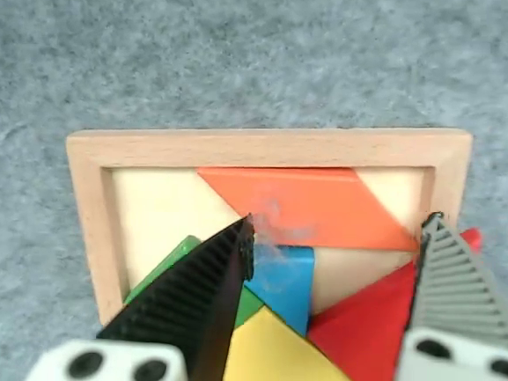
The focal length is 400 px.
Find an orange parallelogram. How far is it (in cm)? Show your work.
Pixel: (307, 204)
Edge pixels: (304, 245), (308, 168)
Apparent span = sqrt((308 - 304)^2 + (245 - 168)^2) = 77 px
Physical span ≈ 2.6 cm
Distance from the camera = focal length * physical span / apparent span = 400 * 2.6 / 77 = 13.5 cm
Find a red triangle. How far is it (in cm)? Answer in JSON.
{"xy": [370, 329], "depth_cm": 13.8}
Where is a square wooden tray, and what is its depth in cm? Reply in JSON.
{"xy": [268, 148], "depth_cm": 11.9}
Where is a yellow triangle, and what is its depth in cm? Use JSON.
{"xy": [272, 349], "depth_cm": 14.3}
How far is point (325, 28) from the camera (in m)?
0.114
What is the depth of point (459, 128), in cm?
12.3
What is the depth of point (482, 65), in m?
0.116
